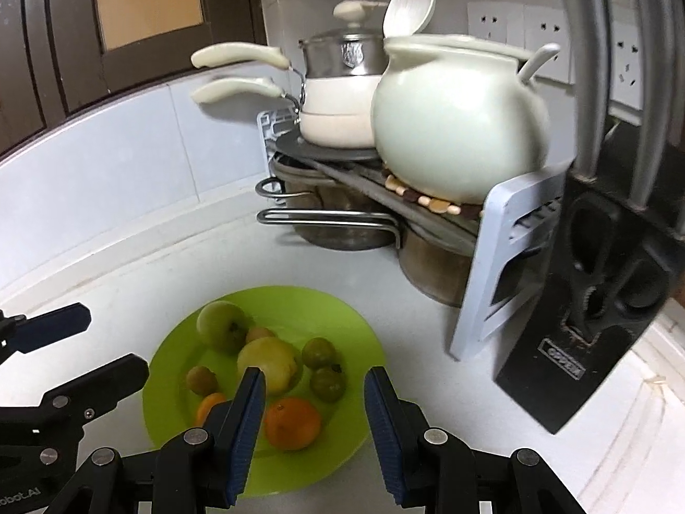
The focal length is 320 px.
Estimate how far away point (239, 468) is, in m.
0.076
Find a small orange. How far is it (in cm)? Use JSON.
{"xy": [290, 421], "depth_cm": 20.8}
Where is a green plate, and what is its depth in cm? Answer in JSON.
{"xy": [299, 315], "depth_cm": 32.5}
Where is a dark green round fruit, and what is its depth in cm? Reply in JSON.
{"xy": [328, 385], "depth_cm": 24.2}
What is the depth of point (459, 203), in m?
0.227
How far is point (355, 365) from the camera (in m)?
0.268
